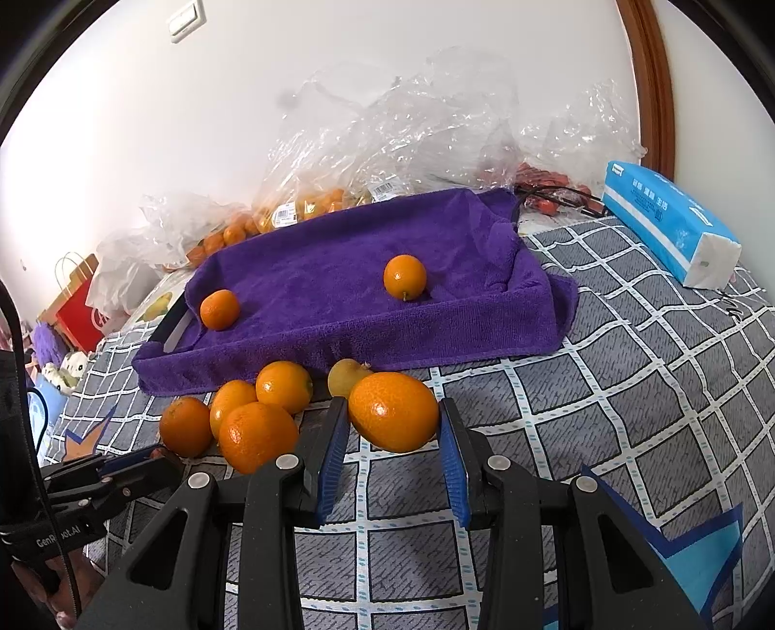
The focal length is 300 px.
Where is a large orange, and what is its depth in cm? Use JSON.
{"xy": [394, 410], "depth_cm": 10.1}
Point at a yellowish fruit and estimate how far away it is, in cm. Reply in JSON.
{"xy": [345, 372], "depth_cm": 15.7}
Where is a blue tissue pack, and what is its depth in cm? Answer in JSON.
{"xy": [630, 195], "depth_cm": 20.1}
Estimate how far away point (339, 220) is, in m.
0.318
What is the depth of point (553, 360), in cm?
15.3
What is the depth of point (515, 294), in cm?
14.9
